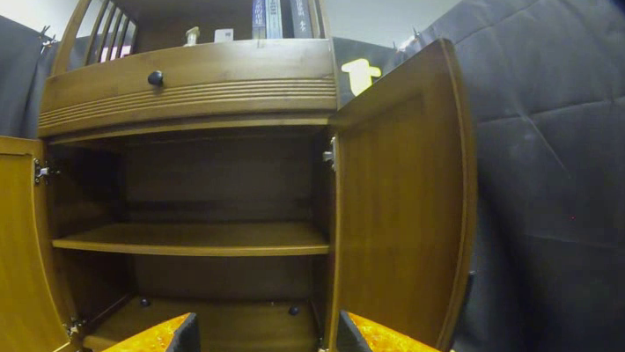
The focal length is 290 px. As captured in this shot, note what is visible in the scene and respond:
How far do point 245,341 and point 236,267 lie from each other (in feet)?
0.777

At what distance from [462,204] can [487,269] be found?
32.21 inches

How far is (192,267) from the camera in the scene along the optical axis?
0.639 m

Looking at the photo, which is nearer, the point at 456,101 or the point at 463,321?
the point at 456,101

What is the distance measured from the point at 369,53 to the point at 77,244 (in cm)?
136.0

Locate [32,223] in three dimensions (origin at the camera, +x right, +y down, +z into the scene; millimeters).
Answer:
(-443, 74, 274)

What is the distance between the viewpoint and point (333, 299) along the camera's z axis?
1.218ft

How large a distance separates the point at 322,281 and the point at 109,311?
510 millimetres

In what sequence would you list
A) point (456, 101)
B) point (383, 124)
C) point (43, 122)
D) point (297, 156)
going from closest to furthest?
1. point (456, 101)
2. point (383, 124)
3. point (43, 122)
4. point (297, 156)

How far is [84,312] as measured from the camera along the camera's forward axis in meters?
0.364

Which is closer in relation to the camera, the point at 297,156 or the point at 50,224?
the point at 50,224

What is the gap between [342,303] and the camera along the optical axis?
0.340 m

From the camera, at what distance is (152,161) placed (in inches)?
23.42

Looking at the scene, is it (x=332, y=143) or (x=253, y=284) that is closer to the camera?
(x=332, y=143)

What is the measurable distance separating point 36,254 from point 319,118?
1.705 ft

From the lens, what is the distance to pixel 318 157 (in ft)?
1.707

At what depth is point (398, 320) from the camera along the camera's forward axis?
0.191 meters

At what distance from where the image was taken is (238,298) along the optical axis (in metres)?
0.659

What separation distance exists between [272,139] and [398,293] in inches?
19.98

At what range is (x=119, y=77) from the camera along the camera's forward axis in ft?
1.075

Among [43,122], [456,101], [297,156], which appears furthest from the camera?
[297,156]

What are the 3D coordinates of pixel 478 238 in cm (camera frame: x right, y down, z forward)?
(55.0, 21.2, 78.3)

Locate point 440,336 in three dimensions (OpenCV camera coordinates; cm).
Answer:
(8.4, 10.7, 13.3)
